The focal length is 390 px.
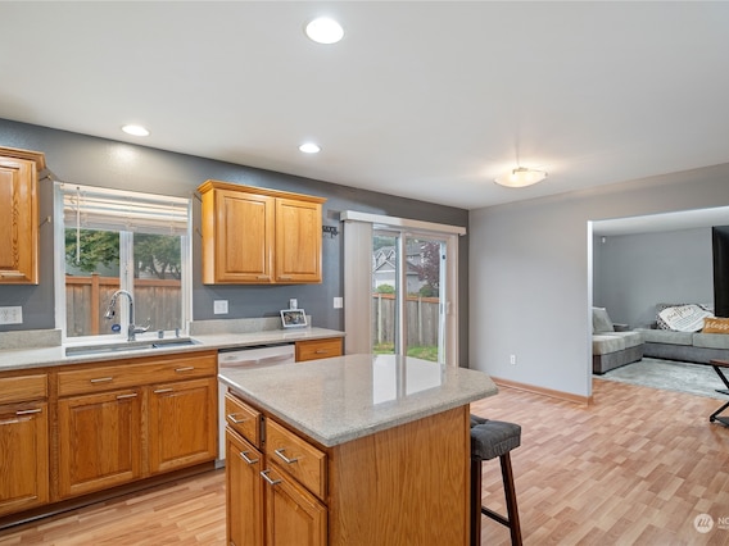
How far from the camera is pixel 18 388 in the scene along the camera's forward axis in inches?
87.1

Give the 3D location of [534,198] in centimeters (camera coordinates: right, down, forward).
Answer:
(210, -92, 473)

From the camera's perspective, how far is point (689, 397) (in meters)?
4.42

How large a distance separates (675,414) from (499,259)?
97.6 inches

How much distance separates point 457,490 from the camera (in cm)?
154

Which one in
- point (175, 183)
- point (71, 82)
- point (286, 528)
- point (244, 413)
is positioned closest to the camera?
point (286, 528)

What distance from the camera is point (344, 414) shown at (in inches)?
51.6

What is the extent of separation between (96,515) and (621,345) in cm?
663

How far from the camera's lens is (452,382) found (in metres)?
1.70

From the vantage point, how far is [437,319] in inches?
209

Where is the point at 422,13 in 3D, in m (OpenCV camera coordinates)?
(0.23, -1.01, 1.51)

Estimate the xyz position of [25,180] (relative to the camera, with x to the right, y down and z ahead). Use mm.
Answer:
(-2060, -566, 2452)

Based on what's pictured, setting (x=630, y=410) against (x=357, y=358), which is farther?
(x=630, y=410)

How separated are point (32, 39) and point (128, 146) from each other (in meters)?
1.30

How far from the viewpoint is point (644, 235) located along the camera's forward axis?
7.59 metres

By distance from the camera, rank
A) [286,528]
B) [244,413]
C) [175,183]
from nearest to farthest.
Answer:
[286,528]
[244,413]
[175,183]

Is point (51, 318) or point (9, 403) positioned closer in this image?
point (9, 403)

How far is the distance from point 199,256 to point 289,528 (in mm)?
2437

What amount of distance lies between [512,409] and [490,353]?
3.81 feet

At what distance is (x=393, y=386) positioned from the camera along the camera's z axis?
166cm

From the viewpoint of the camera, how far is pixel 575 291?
432 cm

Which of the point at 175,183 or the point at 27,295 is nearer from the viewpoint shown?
the point at 27,295

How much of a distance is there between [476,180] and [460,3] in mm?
2602
